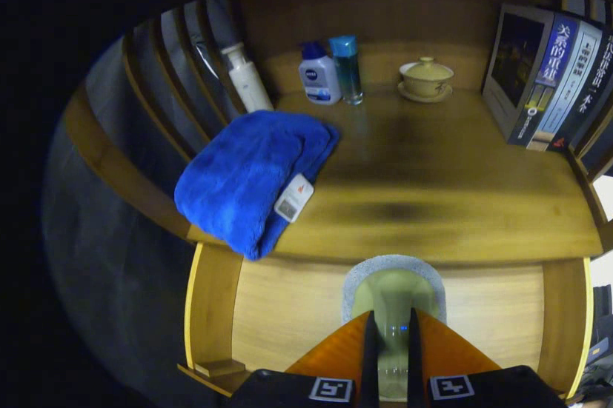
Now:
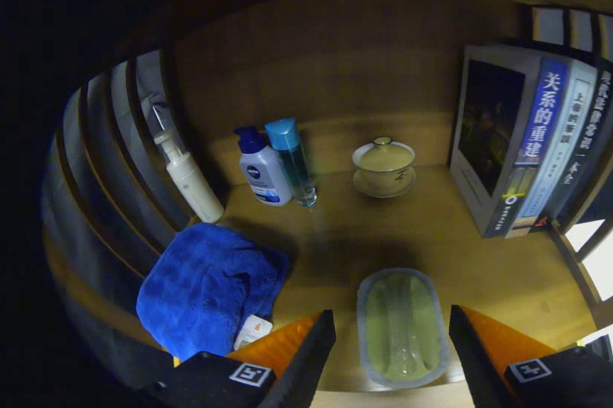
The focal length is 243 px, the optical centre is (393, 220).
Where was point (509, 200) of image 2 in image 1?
[530, 111]
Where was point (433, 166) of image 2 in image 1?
[468, 89]
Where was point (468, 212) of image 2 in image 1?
[496, 126]
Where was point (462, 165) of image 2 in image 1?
[493, 88]
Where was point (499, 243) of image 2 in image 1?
[521, 151]
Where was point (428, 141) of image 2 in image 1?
[465, 69]
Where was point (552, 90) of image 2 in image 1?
[564, 36]
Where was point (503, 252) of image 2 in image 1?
[524, 158]
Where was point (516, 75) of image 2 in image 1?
[537, 24]
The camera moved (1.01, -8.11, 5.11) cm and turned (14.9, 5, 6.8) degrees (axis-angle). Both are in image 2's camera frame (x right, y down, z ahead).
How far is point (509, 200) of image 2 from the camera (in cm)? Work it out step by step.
In image 1: (530, 111)
Lens distortion: too large to triangulate
Depth ≈ 24.0 cm
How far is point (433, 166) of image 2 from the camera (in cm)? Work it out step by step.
In image 1: (468, 89)
Lens distortion: too large to triangulate
Depth ≈ 41.3 cm
